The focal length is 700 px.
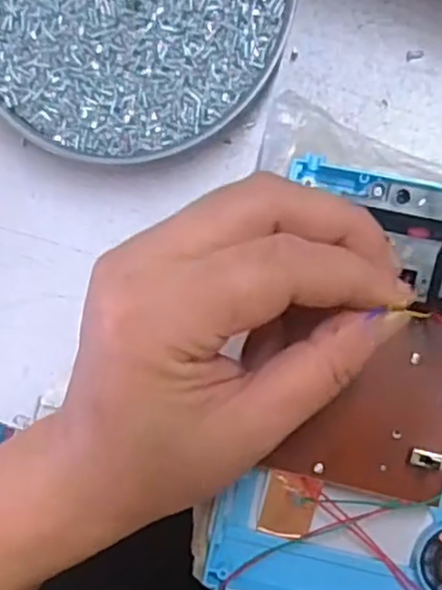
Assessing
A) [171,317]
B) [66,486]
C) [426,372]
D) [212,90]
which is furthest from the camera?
[212,90]

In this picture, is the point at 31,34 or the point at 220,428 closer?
the point at 220,428

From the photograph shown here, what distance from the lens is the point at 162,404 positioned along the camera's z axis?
0.629ft

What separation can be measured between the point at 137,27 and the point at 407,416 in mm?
190

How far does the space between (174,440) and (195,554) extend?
8.7 centimetres

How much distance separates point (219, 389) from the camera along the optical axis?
0.202 metres

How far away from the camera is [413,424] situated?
25.2cm

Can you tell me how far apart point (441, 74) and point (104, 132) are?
0.140m

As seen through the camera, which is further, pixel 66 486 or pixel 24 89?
pixel 24 89

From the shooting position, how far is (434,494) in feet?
0.812

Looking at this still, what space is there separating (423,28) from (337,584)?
0.225m

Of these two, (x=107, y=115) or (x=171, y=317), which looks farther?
(x=107, y=115)

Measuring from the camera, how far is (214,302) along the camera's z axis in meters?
0.183

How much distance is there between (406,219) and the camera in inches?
9.82

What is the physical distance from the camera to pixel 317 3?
11.82 inches

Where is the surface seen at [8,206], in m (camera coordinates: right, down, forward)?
(-0.093, -0.038, 0.319)

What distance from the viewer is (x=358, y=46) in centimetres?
29.9

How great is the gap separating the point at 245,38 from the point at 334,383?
15.6cm

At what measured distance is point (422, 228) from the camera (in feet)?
0.814

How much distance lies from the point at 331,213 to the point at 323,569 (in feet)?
0.455

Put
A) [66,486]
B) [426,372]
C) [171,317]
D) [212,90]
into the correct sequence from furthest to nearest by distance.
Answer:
[212,90] > [426,372] > [66,486] > [171,317]

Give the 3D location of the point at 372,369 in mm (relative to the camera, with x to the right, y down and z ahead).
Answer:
(56, 28, 256)

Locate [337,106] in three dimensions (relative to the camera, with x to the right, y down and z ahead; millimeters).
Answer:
(48, -77, 299)
